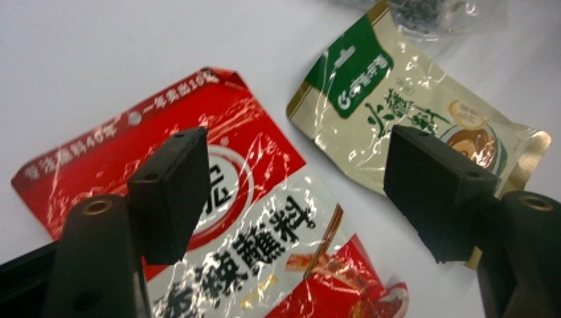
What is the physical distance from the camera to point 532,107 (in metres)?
0.25

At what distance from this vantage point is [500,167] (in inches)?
8.16

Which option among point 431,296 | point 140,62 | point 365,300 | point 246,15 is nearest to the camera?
point 365,300

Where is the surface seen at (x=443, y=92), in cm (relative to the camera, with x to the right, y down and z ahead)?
(13.6, -5.5, 23.4)

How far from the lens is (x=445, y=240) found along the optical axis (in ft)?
0.26

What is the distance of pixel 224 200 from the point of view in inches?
7.57

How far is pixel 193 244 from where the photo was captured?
180 millimetres

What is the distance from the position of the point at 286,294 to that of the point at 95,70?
21.2 cm

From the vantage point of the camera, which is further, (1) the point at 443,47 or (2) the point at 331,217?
(1) the point at 443,47

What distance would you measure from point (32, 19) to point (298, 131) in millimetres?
229

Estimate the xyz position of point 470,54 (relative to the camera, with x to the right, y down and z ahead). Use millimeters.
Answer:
(178, -96, 265)

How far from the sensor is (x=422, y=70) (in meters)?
0.24

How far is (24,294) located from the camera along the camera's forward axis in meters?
0.06

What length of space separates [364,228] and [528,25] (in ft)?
0.91

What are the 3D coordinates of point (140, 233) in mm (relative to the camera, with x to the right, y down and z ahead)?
(-37, 20, 75)

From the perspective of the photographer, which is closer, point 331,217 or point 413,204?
point 413,204

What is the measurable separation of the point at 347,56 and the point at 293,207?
0.12 meters

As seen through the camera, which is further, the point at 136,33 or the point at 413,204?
the point at 136,33

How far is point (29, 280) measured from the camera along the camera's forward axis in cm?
6.3

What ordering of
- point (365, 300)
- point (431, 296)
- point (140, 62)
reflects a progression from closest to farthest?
point (365, 300) < point (431, 296) < point (140, 62)

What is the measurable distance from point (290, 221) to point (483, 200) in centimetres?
12.7

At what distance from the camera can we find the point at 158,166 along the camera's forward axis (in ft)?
0.26

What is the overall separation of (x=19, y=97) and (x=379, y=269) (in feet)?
0.92
